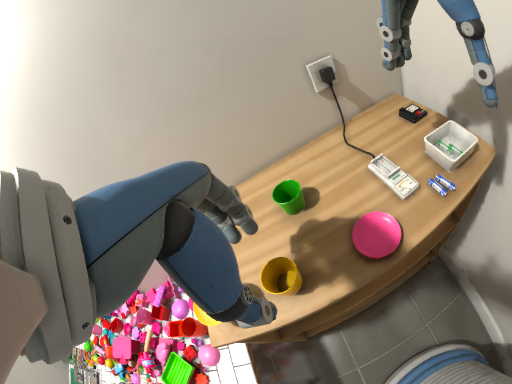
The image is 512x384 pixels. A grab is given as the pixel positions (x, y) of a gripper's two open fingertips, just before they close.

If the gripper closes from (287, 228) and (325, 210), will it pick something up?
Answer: No

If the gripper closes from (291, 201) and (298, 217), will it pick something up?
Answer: Yes

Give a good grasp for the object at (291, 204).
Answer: [[278, 216], [312, 197]]

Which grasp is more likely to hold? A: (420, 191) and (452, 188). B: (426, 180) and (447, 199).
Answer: B

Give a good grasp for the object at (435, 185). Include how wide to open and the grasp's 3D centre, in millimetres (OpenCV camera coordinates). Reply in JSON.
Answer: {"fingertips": [[423, 177], [450, 202]], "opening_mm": 82, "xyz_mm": [365, -5, 282]}

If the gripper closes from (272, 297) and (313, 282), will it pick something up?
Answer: No

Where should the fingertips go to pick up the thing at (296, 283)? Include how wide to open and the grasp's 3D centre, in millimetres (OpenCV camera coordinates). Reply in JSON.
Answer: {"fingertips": [[289, 284], [301, 295]], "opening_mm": 30, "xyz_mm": [66, 163, 299]}

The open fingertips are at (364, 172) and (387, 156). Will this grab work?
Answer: No

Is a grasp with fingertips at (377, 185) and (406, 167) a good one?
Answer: Yes

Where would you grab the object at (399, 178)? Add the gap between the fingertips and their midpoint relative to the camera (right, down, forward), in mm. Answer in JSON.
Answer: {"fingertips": [[381, 185], [403, 168]], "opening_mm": 72, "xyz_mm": [293, -33, 355]}

